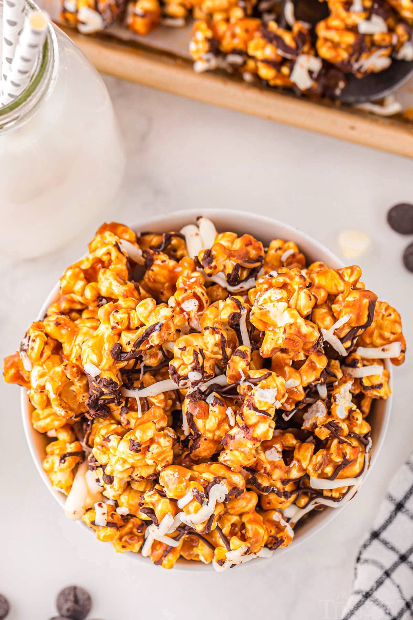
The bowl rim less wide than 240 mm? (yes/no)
Yes.
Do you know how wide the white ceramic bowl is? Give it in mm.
131 mm.
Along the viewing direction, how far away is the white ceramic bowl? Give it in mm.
348 mm.
